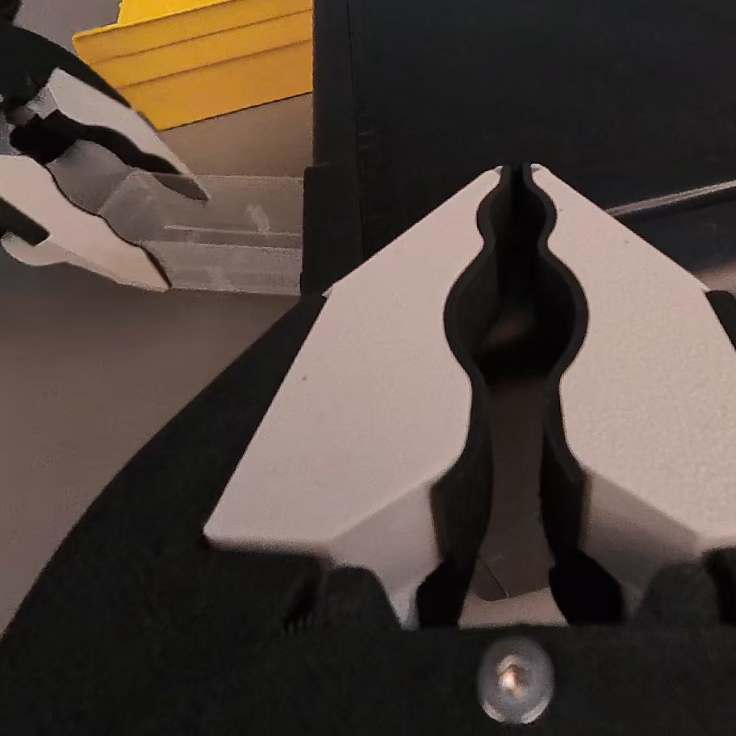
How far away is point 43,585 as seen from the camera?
75mm

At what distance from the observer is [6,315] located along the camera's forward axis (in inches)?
19.58

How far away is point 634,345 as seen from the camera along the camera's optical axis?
8.2 cm

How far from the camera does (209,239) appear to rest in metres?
0.411

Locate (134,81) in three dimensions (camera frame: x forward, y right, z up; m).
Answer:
(0.507, -0.170, 0.220)

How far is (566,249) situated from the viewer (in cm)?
9.8

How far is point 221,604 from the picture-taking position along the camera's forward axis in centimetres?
7.0

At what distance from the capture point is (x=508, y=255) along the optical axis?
5.37 inches

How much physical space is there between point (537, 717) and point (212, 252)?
0.343 meters

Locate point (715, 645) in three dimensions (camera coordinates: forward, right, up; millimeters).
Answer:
(53, 28, -22)

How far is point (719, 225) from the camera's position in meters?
0.126

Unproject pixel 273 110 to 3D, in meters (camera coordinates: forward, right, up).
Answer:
(0.533, -0.075, 0.214)

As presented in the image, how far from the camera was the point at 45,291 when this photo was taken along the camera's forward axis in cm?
49.7
